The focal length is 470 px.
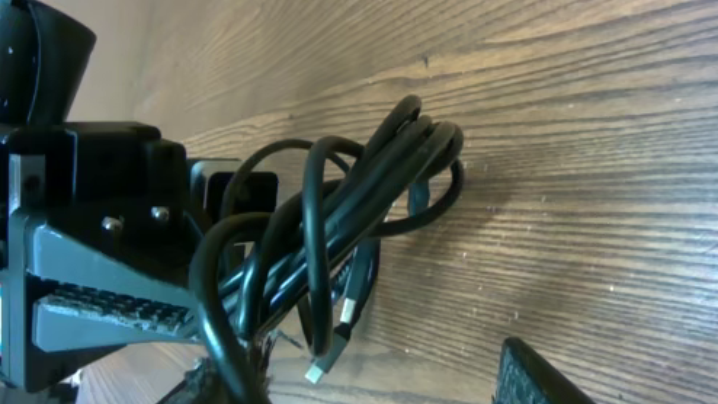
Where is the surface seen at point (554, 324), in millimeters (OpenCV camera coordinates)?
(78, 49, 185)

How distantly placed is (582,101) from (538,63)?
0.102ft

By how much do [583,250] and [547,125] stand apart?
57mm

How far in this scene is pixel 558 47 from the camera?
0.20 m

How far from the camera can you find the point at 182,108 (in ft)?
2.04

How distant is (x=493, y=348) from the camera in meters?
0.20

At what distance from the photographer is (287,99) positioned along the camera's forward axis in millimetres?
396

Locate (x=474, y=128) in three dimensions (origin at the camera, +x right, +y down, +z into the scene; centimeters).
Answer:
(5.8, -3.7, 23.3)

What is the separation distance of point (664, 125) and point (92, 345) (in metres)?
0.22

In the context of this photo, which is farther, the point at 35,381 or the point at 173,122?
the point at 173,122

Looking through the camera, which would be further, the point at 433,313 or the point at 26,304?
the point at 433,313

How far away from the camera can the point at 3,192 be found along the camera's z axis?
0.17 meters

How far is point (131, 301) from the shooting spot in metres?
0.17

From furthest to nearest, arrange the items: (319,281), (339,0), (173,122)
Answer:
(173,122), (339,0), (319,281)

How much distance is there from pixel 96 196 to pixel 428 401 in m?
0.17

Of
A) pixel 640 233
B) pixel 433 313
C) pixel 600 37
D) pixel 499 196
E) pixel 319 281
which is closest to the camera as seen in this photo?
pixel 319 281

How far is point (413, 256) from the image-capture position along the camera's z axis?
0.25 metres

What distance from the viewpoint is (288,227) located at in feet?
0.42

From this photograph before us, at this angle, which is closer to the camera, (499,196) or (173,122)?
(499,196)

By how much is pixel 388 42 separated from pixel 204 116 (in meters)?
0.32

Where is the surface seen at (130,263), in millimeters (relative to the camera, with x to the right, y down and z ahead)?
(-76, 20, 163)

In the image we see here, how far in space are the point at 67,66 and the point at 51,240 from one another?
0.371ft

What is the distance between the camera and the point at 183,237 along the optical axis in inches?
7.93
